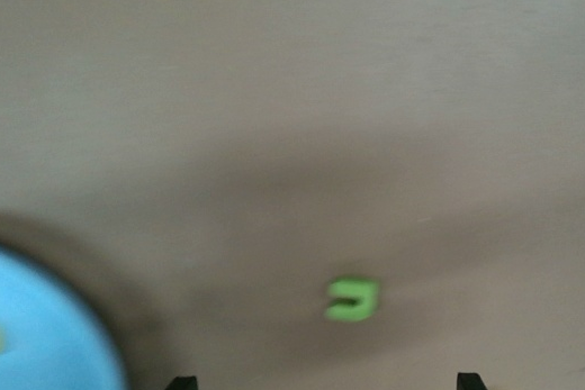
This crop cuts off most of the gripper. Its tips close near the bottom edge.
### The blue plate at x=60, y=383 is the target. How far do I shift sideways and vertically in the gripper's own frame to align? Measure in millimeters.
Left: 167 mm / down: 44 mm.

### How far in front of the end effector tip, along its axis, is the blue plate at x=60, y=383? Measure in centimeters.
8.9 cm.

